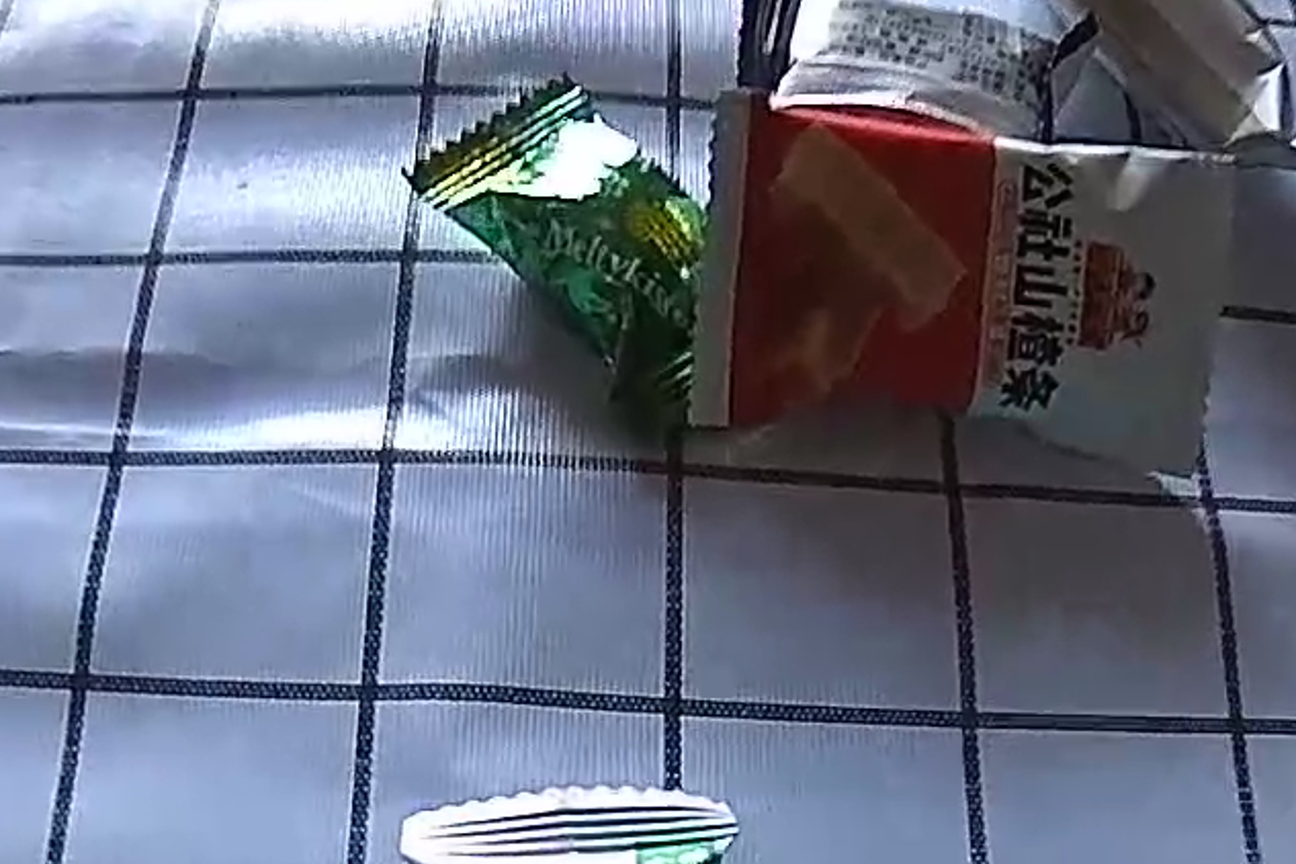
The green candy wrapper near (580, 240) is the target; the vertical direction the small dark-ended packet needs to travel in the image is down.
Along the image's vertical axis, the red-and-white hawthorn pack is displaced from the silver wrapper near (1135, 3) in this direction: down.
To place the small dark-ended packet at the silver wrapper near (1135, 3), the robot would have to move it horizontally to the right in the image.
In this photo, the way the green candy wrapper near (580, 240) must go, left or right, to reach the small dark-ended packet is right.
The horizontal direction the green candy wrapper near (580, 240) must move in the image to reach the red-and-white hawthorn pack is right.
